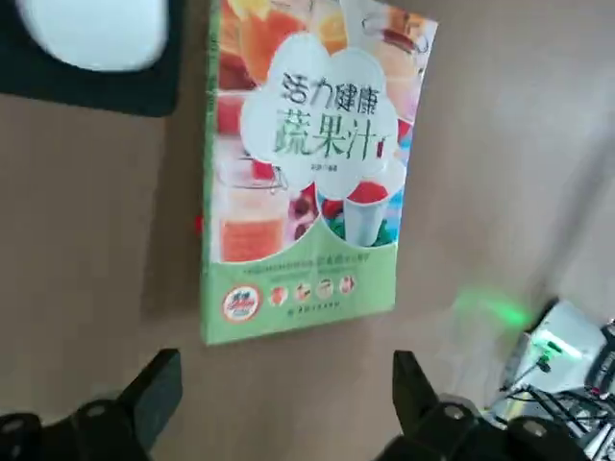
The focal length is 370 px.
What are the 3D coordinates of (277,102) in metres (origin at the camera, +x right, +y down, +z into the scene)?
(-0.020, -0.085, 0.237)

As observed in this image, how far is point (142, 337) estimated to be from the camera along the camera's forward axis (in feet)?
0.863

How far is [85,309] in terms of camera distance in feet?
0.762

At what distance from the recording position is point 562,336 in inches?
28.87

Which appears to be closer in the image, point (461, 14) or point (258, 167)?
point (258, 167)

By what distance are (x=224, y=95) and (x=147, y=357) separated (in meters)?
0.192

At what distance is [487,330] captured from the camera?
2.103ft

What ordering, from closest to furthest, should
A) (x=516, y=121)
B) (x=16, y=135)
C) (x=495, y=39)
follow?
(x=16, y=135), (x=495, y=39), (x=516, y=121)

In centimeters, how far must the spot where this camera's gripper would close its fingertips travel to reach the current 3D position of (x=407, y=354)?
5.1

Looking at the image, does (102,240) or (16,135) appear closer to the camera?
(16,135)

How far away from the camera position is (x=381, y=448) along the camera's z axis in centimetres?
56.7

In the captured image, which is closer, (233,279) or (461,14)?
(233,279)

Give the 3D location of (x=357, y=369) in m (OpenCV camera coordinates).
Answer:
(0.058, 0.159, 0.443)

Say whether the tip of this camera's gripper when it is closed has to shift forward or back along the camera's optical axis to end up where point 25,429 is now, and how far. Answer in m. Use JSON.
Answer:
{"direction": "back", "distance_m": 0.065}

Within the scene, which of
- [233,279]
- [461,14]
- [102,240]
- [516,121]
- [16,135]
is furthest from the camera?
[516,121]

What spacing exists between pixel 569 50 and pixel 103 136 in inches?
20.50

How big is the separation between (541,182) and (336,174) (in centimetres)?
41.4

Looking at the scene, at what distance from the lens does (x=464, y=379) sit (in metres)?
0.664

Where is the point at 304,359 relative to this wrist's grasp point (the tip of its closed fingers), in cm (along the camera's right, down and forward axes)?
(0.3, 7.5, 22.2)

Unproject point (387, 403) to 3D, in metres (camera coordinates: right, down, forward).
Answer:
(0.110, 0.236, 0.521)

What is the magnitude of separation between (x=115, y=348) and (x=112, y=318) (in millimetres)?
24

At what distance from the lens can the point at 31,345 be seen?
8.72 inches

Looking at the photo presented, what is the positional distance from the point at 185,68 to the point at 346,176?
133mm

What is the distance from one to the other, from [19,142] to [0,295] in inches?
3.36

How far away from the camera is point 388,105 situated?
0.290 meters

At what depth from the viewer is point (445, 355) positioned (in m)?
0.574

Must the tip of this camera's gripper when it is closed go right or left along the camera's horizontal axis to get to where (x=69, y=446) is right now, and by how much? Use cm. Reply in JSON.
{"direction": "left", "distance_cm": 4.9}
